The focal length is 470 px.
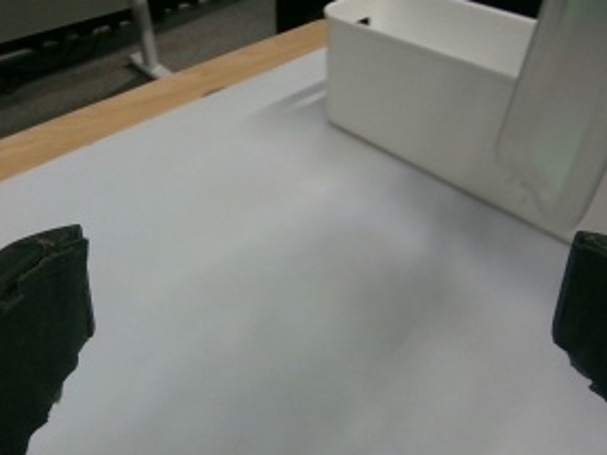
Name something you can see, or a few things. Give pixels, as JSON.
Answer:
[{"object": "case", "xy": [590, 79]}]

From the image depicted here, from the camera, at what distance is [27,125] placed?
5.112ft

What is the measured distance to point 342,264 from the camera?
297 mm

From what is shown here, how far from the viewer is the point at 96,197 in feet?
1.099

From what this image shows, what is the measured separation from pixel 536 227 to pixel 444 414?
0.524 ft

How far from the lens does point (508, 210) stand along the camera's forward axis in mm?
330

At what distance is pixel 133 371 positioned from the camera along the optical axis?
238 millimetres

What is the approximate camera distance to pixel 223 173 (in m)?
0.361

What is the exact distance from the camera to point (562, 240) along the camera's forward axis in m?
0.318

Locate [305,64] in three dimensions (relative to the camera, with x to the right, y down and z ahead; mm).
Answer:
(2, -172, 499)

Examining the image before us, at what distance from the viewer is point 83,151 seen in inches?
14.81

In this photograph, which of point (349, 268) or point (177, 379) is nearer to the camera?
point (177, 379)

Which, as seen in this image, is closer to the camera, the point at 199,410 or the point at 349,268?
the point at 199,410

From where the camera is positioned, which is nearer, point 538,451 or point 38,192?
point 538,451

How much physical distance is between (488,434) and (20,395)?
0.214 meters

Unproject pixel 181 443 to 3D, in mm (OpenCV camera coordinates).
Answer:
(-56, 99, 213)

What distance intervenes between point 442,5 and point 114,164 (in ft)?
0.946

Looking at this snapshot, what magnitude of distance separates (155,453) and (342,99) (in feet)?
0.938
